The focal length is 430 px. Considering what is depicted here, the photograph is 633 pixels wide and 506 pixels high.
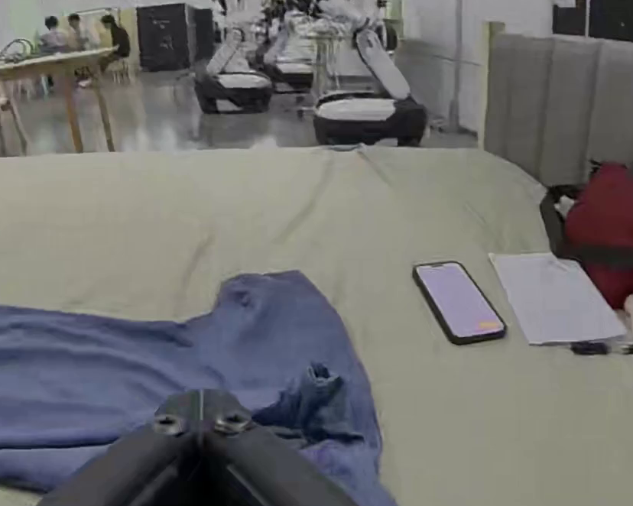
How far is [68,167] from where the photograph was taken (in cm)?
103.0

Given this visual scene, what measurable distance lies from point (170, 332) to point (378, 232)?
1.328 feet

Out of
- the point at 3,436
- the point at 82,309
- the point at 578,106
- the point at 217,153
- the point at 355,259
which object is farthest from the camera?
the point at 217,153

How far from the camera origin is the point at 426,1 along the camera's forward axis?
3.361 meters

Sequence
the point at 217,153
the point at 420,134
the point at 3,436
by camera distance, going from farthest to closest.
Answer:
the point at 420,134 > the point at 217,153 > the point at 3,436

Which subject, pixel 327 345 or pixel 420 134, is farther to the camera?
pixel 420 134

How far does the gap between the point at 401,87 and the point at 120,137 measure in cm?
219.5

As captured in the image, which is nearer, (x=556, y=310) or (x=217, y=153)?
(x=556, y=310)

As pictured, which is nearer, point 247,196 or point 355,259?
point 355,259

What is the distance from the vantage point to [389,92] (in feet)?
8.522

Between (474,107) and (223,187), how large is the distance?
9.179 ft

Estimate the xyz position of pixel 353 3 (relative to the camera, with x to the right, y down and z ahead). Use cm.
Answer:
(29.3, -147.6, 234.7)

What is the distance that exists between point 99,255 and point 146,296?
0.149m

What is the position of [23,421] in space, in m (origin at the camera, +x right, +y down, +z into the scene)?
(-0.259, 0.167, 0.319)

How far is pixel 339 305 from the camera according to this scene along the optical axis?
0.551 metres

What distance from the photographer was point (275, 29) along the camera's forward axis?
15.314ft

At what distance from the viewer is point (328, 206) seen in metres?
0.825

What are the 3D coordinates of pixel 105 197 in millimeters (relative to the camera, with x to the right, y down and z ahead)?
(-440, -114, 827)

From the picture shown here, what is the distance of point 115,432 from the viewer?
13.35 inches

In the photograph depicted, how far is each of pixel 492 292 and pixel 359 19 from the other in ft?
7.033

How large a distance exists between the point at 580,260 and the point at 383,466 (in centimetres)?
47.3

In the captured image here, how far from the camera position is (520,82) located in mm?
978

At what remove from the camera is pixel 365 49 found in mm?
2477
